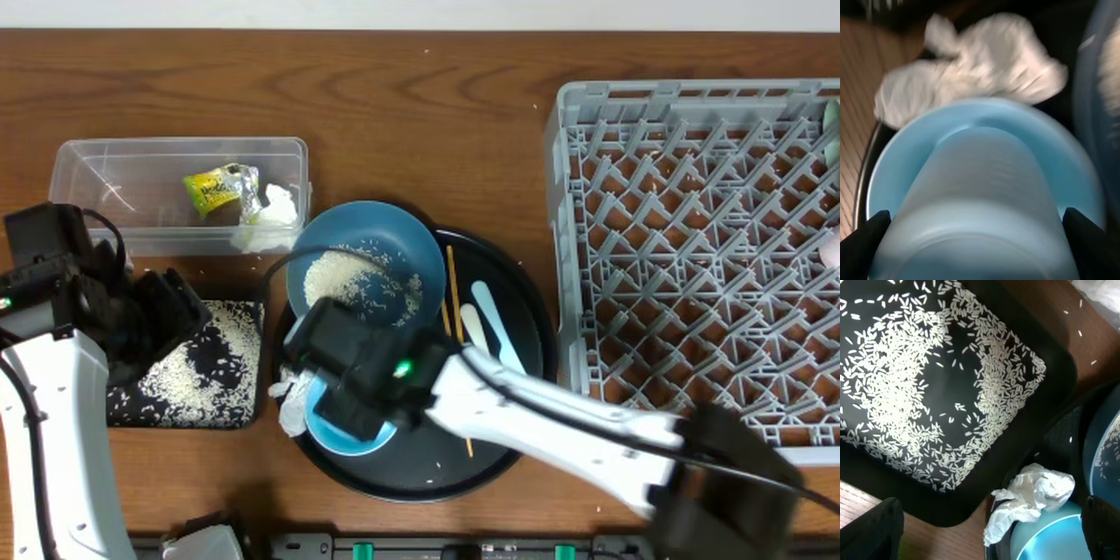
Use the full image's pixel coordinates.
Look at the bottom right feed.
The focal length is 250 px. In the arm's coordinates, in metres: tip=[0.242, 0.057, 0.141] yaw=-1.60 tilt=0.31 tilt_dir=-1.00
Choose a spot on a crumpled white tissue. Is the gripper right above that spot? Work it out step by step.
Crumpled white tissue: pixel (1030, 494)
Spot straight below the gripper: (951, 413)
Error right in the picture: about 0.069 m
Error up in the picture: about -0.075 m
Picture right, in the arm's axes = (cos(yaw), sin(yaw)) = (cos(-1.60), sin(-1.60)) = (-0.029, -1.000)
Picture up, in the arm's axes = (-sin(yaw), cos(yaw)) = (1.000, -0.029)
Move = error right * picture right + error up * picture up = 0.069 * (-0.029, -1.000) + (-0.075) * (1.000, -0.029) = (-0.077, -0.067) m
Goal = tip + move = (0.242, 0.057) + (-0.077, -0.067) = (0.165, -0.010) m
Length of the move = sqrt((-0.077)^2 + (-0.067)^2) = 0.102 m
Lined up (within 0.02 m)? 0.102 >= 0.02, so no
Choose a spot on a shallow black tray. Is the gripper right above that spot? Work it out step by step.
Shallow black tray: pixel (1054, 365)
Spot straight below the gripper: (951, 413)
Error right in the picture: about 0.095 m
Error up in the picture: about 0.044 m
Picture right, in the arm's axes = (cos(yaw), sin(yaw)) = (cos(-1.60), sin(-1.60)) = (-0.029, -1.000)
Picture up, in the arm's axes = (-sin(yaw), cos(yaw)) = (1.000, -0.029)
Move = error right * picture right + error up * picture up = 0.095 * (-0.029, -1.000) + 0.044 * (1.000, -0.029) = (0.041, -0.096) m
Goal = tip + move = (0.242, 0.057) + (0.041, -0.096) = (0.283, -0.039) m
Length of the move = sqrt(0.041^2 + (-0.096)^2) = 0.104 m
Lined up (within 0.02 m)? 0.104 >= 0.02, so no
